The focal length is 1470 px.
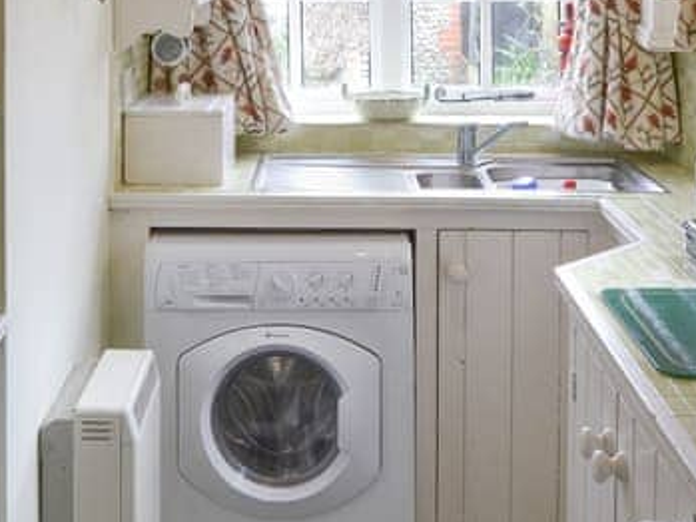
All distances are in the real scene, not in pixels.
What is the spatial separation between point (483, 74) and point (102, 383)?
1939mm

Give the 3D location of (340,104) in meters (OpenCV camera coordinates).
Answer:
(-0.02, -0.46, 4.36)

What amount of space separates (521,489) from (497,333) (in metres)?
0.40

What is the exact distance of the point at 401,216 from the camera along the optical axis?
351 centimetres

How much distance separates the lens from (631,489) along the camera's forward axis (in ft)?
6.99

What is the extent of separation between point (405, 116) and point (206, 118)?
0.76 meters

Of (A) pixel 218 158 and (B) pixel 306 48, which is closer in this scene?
(A) pixel 218 158

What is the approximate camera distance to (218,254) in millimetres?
3408

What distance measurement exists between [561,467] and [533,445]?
0.31ft

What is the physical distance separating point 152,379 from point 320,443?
0.58 meters

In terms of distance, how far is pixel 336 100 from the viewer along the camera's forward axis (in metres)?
4.36

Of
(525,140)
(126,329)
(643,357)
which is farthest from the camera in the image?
(525,140)

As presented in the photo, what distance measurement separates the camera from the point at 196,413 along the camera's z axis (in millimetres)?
3395

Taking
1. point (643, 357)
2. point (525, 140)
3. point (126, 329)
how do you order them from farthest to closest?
point (525, 140)
point (126, 329)
point (643, 357)

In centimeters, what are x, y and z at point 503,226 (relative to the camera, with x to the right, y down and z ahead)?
(37, -8, 351)

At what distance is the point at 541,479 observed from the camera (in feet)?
11.9

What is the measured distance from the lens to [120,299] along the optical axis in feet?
11.7

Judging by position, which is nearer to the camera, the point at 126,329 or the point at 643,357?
the point at 643,357

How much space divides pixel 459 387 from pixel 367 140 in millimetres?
939

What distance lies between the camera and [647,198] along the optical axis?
11.6ft

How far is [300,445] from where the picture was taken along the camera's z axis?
3.47 m

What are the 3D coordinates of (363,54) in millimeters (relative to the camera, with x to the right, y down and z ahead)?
(48, -615, 4376)

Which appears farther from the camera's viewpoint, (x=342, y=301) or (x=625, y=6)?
(x=625, y=6)
